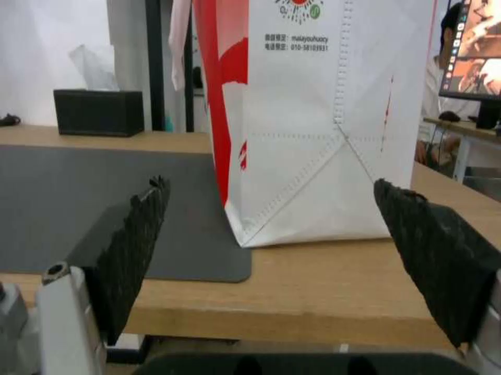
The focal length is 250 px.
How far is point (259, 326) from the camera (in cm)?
19.0
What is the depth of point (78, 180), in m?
0.416
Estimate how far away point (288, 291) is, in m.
0.209
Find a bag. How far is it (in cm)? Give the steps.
Location: (313, 129)
Opposite edges: (211, 123), (418, 123)
Size in pixels = 418 − 211 = 207 px
True size ≈ 21.1 cm
Distance = focal length × true size / size in pixels = 250 × 21.1 / 207 = 25.5 cm
